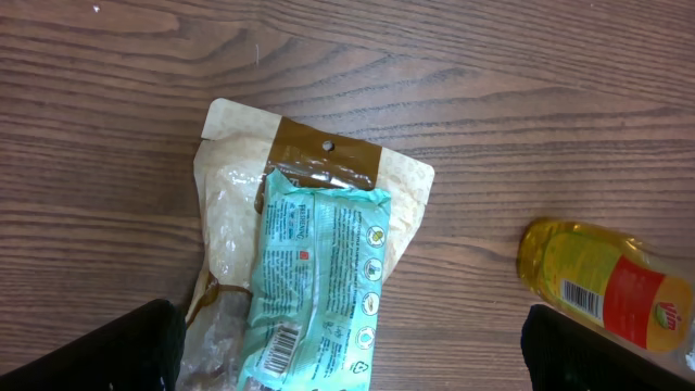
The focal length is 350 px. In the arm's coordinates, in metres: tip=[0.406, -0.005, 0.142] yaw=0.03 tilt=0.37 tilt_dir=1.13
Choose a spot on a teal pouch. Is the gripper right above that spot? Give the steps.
Teal pouch: at (310, 337)
Spot straight below the gripper: (313, 233)
Offset right in the picture ≈ -0.003 m
Offset up in the picture ≈ -0.058 m
Picture right, in the arm's axes = (cos(yaw), sin(yaw)) = (cos(0.03), sin(0.03)) = (1.000, 0.030)
Picture up, in the arm's axes = (-sin(yaw), cos(yaw)) = (-0.030, 1.000)
Move = offset right * picture right + offset up * picture up = -0.003 * (1.000, 0.030) + (-0.058) * (-0.030, 1.000) = (-0.001, -0.058) m
New position = tip + move = (0.406, -0.005) + (-0.001, -0.058) = (0.405, -0.063) m
Length of the move = sqrt((-0.001)^2 + (-0.058)^2) = 0.058 m
Lined up (within 0.02 m)? 0.058 >= 0.02, so no
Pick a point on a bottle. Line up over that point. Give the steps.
Bottle: at (592, 270)
Spot straight below the gripper: (313, 233)
Offset right in the picture ≈ 0.167 m
Offset up in the picture ≈ -0.024 m
Picture right, in the arm's axes = (cos(yaw), sin(yaw)) = (cos(0.03), sin(0.03)) = (1.000, 0.030)
Picture up, in the arm's axes = (-sin(yaw), cos(yaw)) = (-0.030, 1.000)
Move = offset right * picture right + offset up * picture up = 0.167 * (1.000, 0.030) + (-0.024) * (-0.030, 1.000) = (0.168, -0.019) m
New position = tip + move = (0.406, -0.005) + (0.168, -0.019) = (0.574, -0.024) m
Length of the move = sqrt(0.168^2 + (-0.019)^2) = 0.169 m
Lined up already (within 0.02 m)? 0.169 >= 0.02, so no
